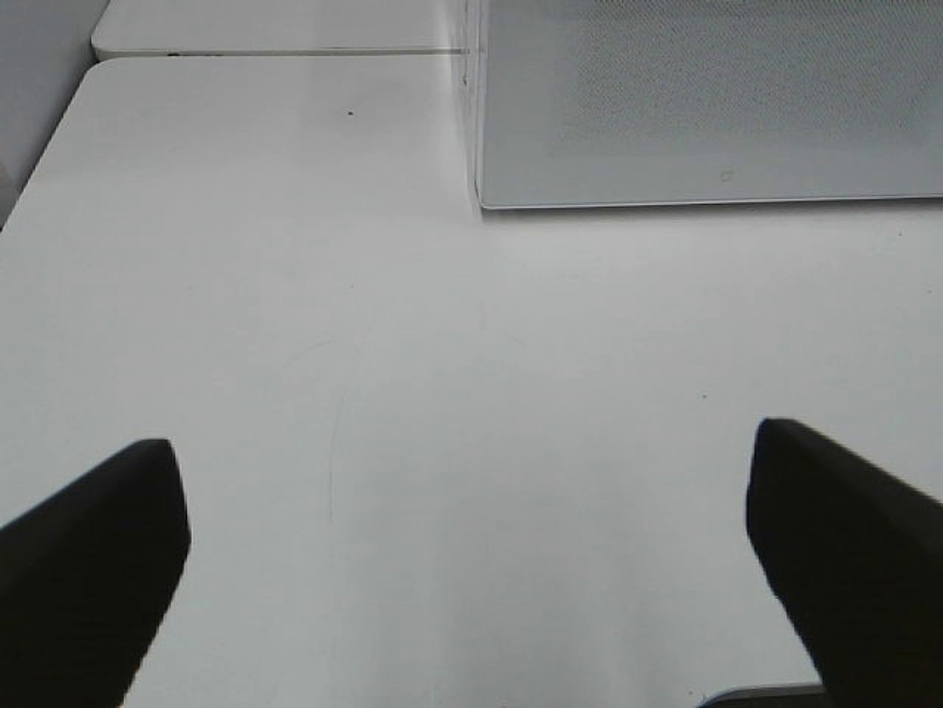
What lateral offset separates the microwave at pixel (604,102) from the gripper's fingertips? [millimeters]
Right by 94 millimeters
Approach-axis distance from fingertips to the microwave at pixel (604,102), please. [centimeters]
~39 centimeters
